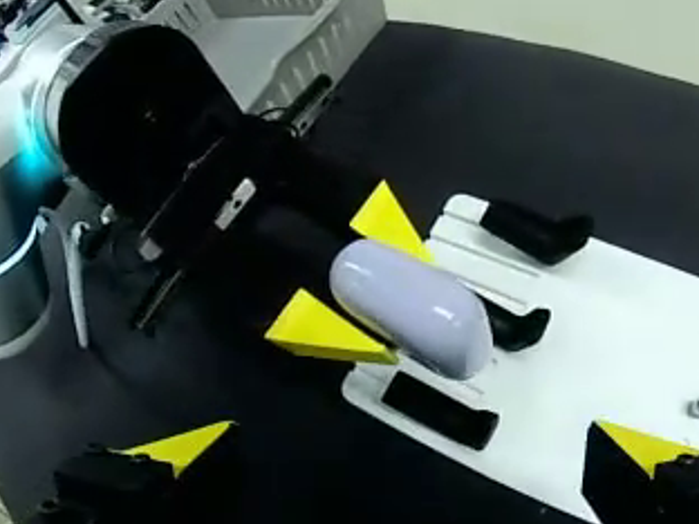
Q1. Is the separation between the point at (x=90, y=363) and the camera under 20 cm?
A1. no

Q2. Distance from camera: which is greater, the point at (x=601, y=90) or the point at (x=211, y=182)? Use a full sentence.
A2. Comparing the point at (x=601, y=90) with the point at (x=211, y=182), the object at greater depth is the point at (x=601, y=90).

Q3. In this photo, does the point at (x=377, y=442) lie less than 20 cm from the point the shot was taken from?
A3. no

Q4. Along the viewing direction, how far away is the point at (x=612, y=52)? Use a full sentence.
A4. From the look of it, the point at (x=612, y=52) is 130.2 cm from the camera.

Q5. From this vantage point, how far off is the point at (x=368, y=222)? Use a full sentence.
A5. Relative to the camera, the point at (x=368, y=222) sits at a depth of 15.8 cm.

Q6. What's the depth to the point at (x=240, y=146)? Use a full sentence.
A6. In this image, the depth of the point at (x=240, y=146) is roughly 19.3 cm.

